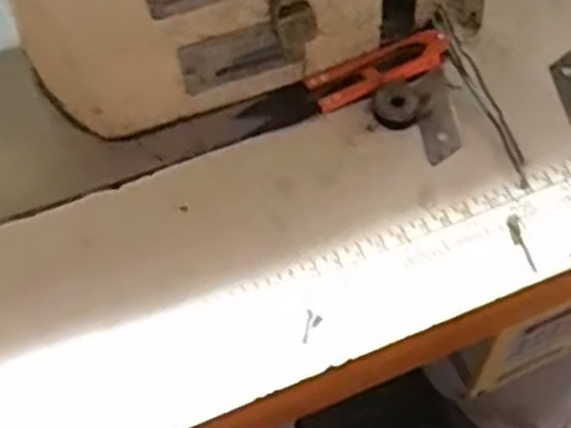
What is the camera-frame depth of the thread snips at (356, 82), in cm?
38.9
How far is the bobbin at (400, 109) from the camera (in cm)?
38.2
